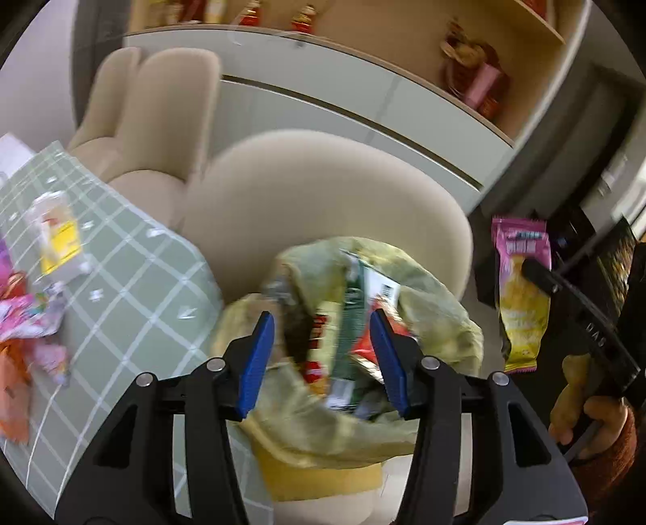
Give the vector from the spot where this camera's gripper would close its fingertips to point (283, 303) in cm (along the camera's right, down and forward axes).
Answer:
(-3.1, 0.4, 7.4)

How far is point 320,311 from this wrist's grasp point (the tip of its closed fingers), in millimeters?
131

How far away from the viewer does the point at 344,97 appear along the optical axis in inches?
24.97

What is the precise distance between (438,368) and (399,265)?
0.22 m

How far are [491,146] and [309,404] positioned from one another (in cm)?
81.7

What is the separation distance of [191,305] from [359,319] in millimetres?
156

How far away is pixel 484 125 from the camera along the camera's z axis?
0.54m

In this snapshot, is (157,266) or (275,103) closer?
(157,266)

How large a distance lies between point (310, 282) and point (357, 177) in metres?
0.12

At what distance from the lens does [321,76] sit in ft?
1.97

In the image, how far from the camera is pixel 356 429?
13.1cm

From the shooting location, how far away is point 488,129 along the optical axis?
0.54m

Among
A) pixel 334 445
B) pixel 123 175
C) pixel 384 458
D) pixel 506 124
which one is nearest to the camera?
pixel 334 445

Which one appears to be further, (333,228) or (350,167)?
(333,228)

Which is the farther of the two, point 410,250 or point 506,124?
point 506,124

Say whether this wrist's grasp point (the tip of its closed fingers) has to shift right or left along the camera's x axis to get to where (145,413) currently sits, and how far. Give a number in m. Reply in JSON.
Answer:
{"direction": "left", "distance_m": 0.050}

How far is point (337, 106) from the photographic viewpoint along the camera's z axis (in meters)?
0.66

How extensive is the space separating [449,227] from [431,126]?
0.52m

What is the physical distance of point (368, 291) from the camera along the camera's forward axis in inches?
8.93

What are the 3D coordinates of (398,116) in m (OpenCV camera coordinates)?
(0.232, -0.420, 0.626)

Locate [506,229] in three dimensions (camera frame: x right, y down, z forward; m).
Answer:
(0.154, -0.023, 0.163)

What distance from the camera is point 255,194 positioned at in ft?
0.77

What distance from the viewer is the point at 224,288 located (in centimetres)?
27.3

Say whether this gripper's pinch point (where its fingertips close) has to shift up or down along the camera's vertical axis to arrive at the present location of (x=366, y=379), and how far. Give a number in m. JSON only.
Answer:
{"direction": "down", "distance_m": 0.072}

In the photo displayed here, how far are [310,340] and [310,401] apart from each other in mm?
106

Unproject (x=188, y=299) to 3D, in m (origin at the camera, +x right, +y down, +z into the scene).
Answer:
(-0.123, 0.039, 0.206)

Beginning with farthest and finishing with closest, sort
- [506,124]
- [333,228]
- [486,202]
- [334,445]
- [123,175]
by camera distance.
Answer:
[486,202], [123,175], [506,124], [333,228], [334,445]
